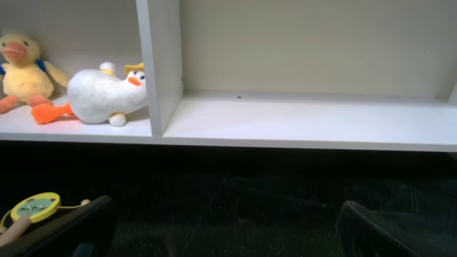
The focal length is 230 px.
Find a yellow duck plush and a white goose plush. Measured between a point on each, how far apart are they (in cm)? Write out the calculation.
Yellow duck plush: at (27, 84), depth ≈ 37.0 cm
White goose plush: at (105, 97), depth ≈ 31.8 cm
Offset across the image ≈ 15.4 cm
Depth offset = 37.0 - 31.8 = 5.2 cm
Distance = √(offset across the image² + depth offset²) = √(15.4² + 5.2²) = 16.3 cm
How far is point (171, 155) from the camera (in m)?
0.435
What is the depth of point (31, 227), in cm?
28.0
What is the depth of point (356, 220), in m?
0.084
